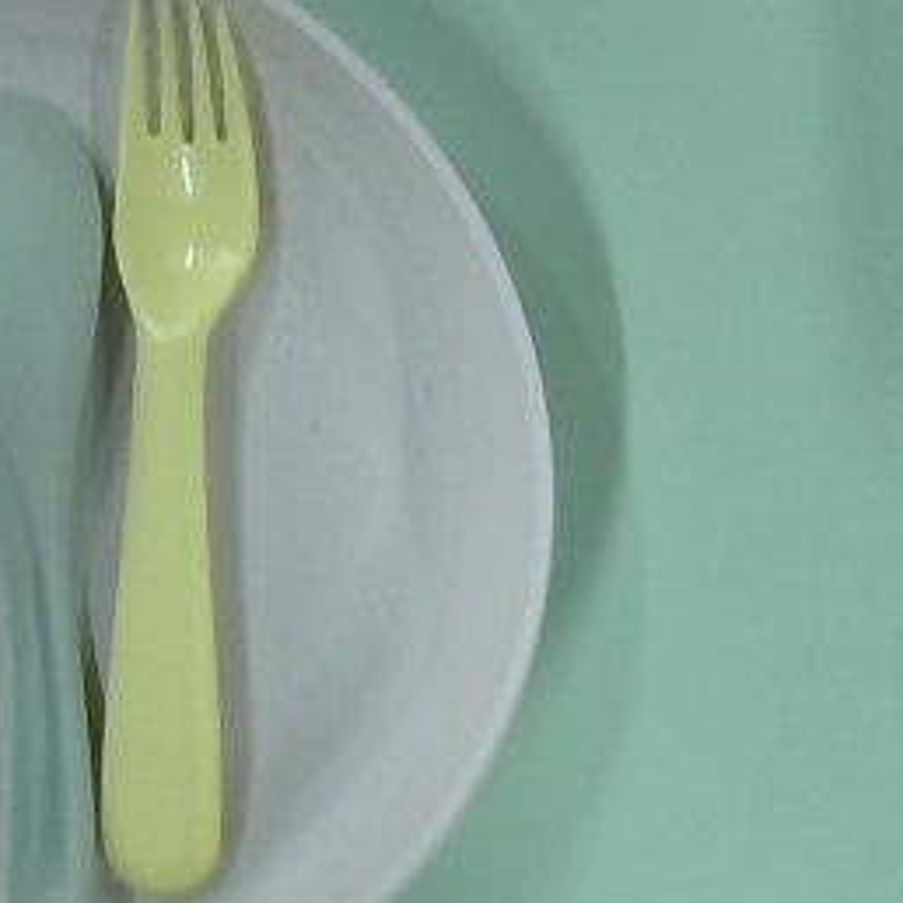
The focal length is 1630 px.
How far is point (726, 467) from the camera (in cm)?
30.7
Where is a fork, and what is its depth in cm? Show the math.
Location: (187, 201)
Opposite edges: (170, 894), (192, 2)
Size in the image = √((192 - 170)² + (894 - 2)²) = 892 px
Actual size ≈ 16.2 cm
Distance from the camera = focal length · actual size / size in the image = 1630 · 16.2 / 892 = 29.6 cm
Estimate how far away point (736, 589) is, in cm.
31.0
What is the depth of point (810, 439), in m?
0.307
